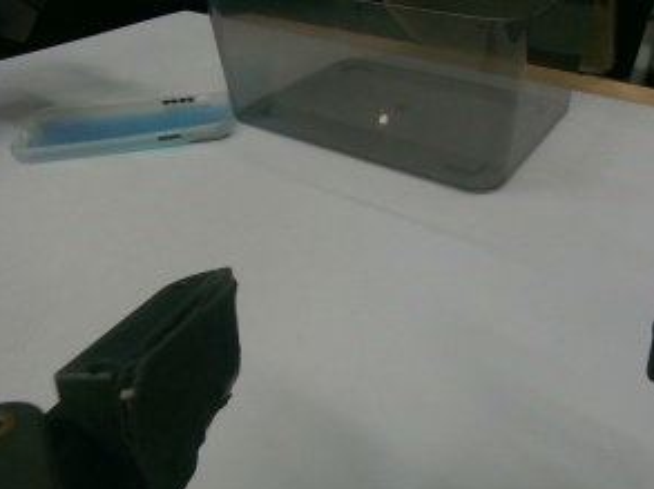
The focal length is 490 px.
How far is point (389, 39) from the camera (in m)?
0.262
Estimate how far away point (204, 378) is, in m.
0.076
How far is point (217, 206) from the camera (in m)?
0.286
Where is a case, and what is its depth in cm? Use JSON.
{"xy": [123, 123], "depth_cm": 37.1}
